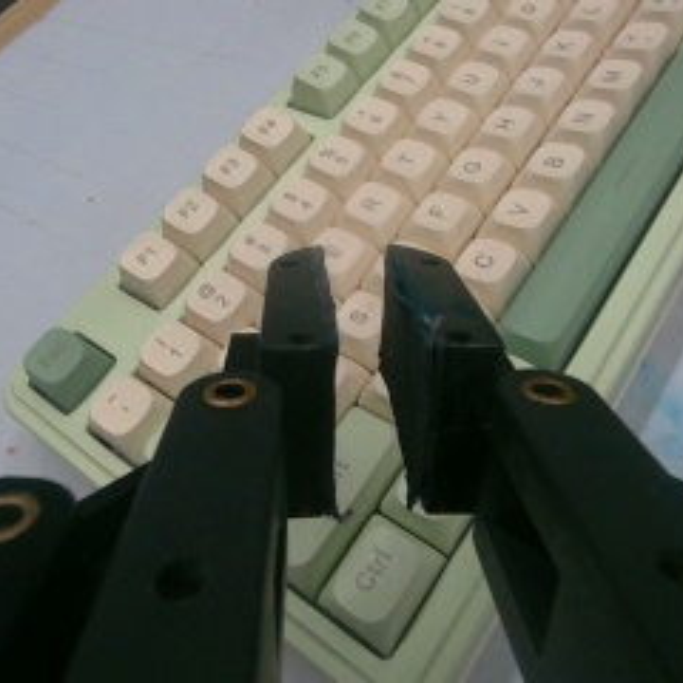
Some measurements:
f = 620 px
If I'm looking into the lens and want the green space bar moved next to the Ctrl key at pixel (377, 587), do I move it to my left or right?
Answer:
right
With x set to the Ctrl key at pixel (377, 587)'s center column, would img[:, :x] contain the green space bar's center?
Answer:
no
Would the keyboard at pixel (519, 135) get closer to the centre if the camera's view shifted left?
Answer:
no
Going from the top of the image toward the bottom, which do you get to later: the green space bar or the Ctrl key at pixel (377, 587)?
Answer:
the Ctrl key
